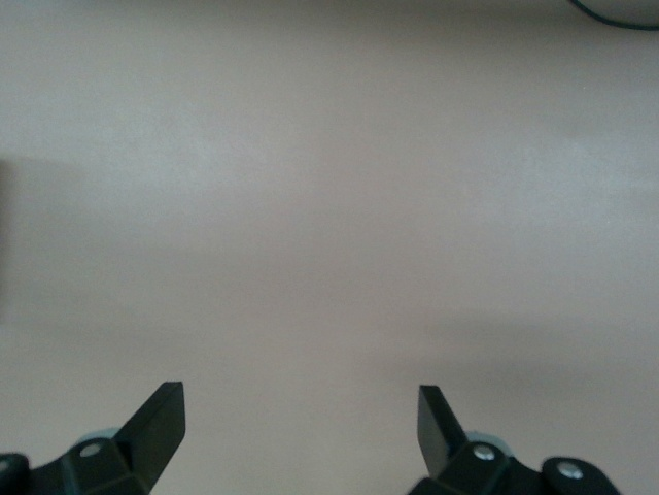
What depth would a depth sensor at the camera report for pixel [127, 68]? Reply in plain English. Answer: Depth: 56.8 cm.
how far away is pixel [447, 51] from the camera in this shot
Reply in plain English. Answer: About 56.1 cm.
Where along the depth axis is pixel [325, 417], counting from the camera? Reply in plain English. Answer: Estimated at 59.6 cm.
